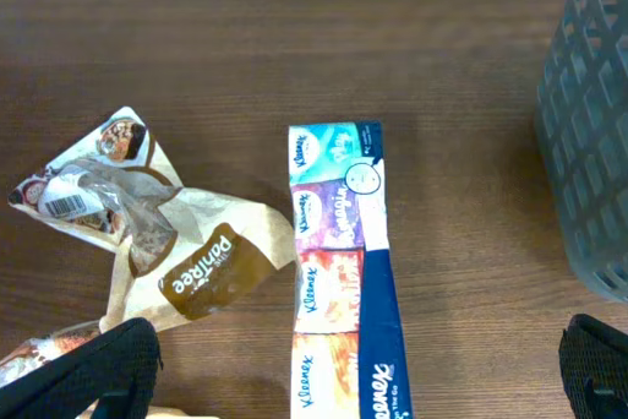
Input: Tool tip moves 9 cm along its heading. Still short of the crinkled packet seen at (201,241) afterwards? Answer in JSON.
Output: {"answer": true}
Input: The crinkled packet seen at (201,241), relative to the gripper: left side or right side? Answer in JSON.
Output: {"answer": "left"}
